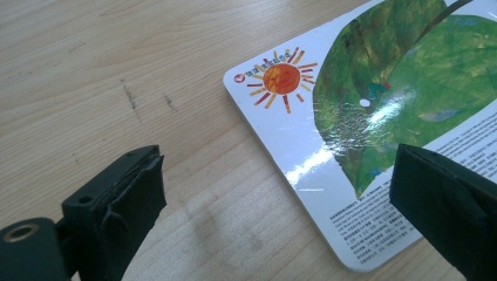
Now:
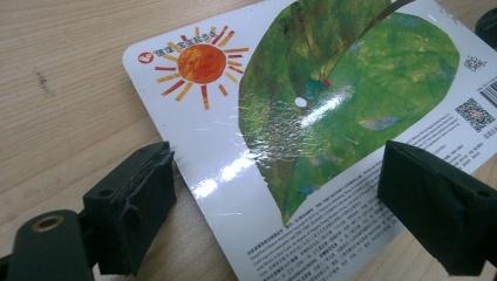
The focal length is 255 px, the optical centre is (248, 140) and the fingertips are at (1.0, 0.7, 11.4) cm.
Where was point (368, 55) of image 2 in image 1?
[425, 57]
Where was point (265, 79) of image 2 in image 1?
[333, 86]
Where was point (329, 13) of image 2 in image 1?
[385, 25]
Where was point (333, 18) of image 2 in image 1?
[389, 28]
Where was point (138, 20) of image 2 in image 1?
[227, 50]
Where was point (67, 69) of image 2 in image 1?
[183, 92]
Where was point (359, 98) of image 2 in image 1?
[418, 96]
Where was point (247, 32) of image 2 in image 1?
[315, 50]
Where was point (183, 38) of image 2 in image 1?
[265, 60]
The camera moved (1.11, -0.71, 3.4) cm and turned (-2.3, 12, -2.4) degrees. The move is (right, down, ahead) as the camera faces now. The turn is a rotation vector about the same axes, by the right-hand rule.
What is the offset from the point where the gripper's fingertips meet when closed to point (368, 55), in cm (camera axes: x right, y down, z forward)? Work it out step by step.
In image 1: (425, 57)
Lens distortion: small
Without the rotation = (425, 57) rotated by (2.3, -12, 2.4) degrees = (360, 61)
Disparity in x = 360 − 368 = -8 px, too small to triangulate
Depth by eye ≈ 13.0 cm
Right of the camera = (x − centre x) × depth ÷ focal length = (368 − 248) × 13.0 ÷ 255 = 6.1 cm
Down from the camera = (y − centre y) × depth ÷ focal length = (55 − 140) × 13.0 ÷ 255 = -4.3 cm
From the fingertips = (right, down, depth) − fingertips = (6.1, -4.3, 13.0) − (1.0, 0.7, 11.4) = (5.1, -5.0, 1.6) cm
Between the fingers? no
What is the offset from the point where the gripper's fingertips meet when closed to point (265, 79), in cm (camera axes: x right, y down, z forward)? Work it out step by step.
In image 1: (333, 86)
Lens distortion: small
Without the rotation = (333, 86) rotated by (2.3, -12, 2.4) degrees = (280, 80)
Disparity in x = 280 − 265 = 15 px
Pixels from centre = 280 − 248 = 32 px
Depth = (focal length × move right − pixels from centre × move ahead) ÷ disparity = (255 × 1.11 − 32 × 3.4) ÷ 15 = (283.05 − 108.8) ÷ 15 = 174.25 ÷ 15 = 11.6 cm
Right of the camera = (x − centre x) × depth ÷ focal length = (265 − 248) × 11.6 ÷ 255 = 0.8 cm
Down from the camera = (y − centre y) × depth ÷ focal length = (79 − 140) × 11.6 ÷ 255 = -2.8 cm
From the fingertips = (right, down, depth) − fingertips = (0.8, -2.8, 11.6) − (1.0, 0.7, 11.4) = (-0.2, -3.5, 0.2) cm
Between the fingers? no
